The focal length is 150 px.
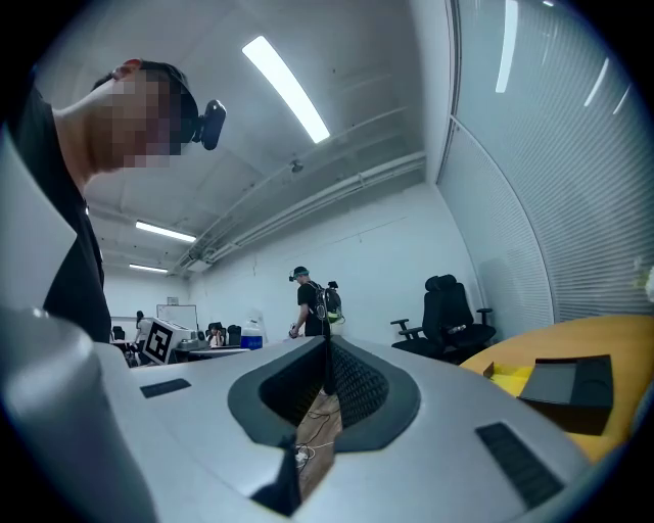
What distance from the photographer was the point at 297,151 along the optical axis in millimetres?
2349

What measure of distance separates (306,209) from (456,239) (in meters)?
2.286

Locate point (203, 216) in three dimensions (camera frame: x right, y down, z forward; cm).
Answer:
(-301.8, -110.1, 308.8)

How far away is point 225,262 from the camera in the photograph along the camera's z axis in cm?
404.6

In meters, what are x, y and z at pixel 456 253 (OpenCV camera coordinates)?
(1.747, -0.102, 1.759)

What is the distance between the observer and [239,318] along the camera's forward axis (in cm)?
335.5

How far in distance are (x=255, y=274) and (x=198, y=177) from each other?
7.669 feet

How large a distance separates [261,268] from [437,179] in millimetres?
3604

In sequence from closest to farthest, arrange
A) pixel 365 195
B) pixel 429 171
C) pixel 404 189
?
pixel 429 171 < pixel 404 189 < pixel 365 195

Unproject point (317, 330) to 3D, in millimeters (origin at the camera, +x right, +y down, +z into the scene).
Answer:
(-129, 821, 1741)

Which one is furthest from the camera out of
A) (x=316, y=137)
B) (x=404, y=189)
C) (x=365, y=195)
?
(x=365, y=195)

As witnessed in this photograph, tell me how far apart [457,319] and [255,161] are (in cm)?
389.1

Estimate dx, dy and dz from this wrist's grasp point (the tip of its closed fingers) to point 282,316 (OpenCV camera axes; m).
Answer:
(-0.871, 1.004, 2.714)

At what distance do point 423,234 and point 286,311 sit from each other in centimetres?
265.5

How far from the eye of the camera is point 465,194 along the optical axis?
122.1 centimetres

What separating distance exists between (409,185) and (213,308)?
5850 millimetres

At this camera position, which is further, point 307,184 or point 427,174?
point 307,184

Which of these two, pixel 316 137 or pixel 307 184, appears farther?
pixel 307 184

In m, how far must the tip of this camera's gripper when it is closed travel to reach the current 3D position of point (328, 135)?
1.924

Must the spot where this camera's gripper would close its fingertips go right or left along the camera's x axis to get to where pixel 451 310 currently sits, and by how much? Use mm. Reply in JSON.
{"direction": "right", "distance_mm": 1532}

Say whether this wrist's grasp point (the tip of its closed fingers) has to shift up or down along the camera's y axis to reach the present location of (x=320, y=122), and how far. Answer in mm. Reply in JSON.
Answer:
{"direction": "up", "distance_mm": 1453}

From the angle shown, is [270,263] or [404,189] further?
[270,263]

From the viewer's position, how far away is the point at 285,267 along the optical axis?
9.823ft

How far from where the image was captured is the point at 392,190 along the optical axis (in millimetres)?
2333

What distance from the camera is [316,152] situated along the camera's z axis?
227.2cm

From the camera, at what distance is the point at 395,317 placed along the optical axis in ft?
6.543

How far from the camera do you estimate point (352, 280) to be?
2379 millimetres
